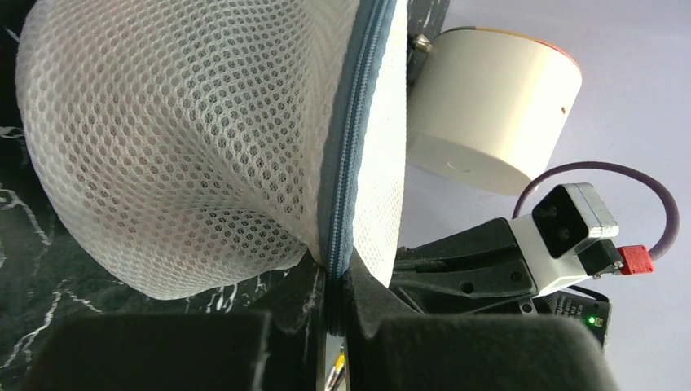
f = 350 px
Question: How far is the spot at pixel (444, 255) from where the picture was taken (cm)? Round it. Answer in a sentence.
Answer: The range from the camera to the spot at pixel (444, 255) is 25 cm.

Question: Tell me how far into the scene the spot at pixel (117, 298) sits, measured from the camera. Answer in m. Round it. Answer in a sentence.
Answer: The distance between the lens and the spot at pixel (117, 298) is 0.23 m.

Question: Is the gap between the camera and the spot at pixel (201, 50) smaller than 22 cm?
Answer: Yes.

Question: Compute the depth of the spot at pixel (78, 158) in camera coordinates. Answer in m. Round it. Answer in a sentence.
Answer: Relative to the camera, the spot at pixel (78, 158) sits at a depth of 0.13 m.

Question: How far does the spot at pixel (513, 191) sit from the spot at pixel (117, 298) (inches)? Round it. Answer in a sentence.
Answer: In the real scene, the spot at pixel (117, 298) and the spot at pixel (513, 191) are separated by 21 in, point to point.

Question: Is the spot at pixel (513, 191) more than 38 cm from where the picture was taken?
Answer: Yes.

